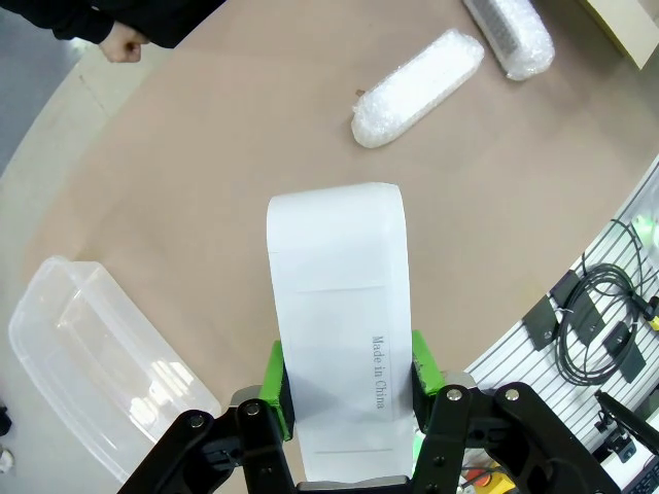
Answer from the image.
Q: Range to the surface at column 310, row 416?
[A] 132 millimetres
[B] 88 millimetres
A: A
Q: Range to the surface at column 595, row 147?
[A] 417 millimetres
[B] 1953 millimetres
[C] 902 millimetres
A: A
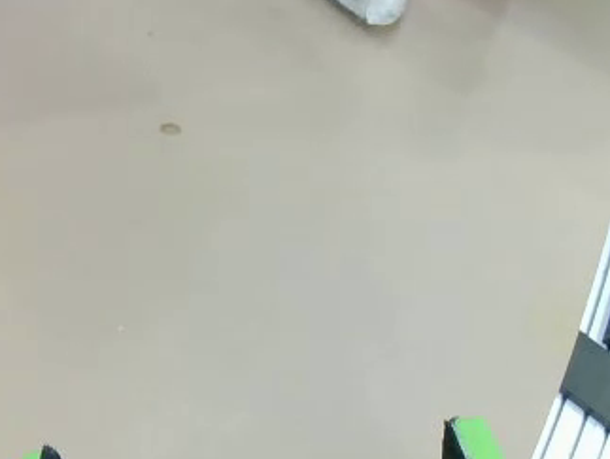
Q: Range to the surface at column 354, row 269?
[A] 229 millimetres
[B] 501 millimetres
A: B
Q: Range to the surface at column 34, row 101?
[A] 323 millimetres
[B] 530 millimetres
[C] 1426 millimetres
[D] 869 millimetres
A: B
